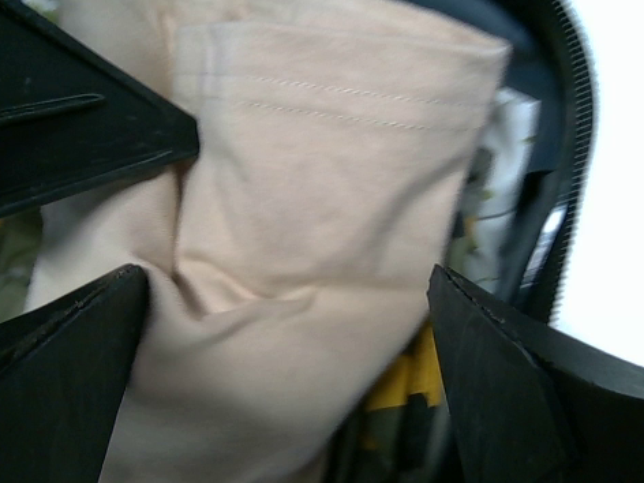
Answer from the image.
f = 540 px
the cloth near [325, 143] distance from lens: 0.15 metres.
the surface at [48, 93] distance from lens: 0.14 metres.
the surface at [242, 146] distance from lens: 0.16 metres.
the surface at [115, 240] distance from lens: 0.16 metres.
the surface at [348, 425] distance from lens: 0.16 metres.
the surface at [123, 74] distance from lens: 0.15 metres.
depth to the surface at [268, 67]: 0.15 metres.
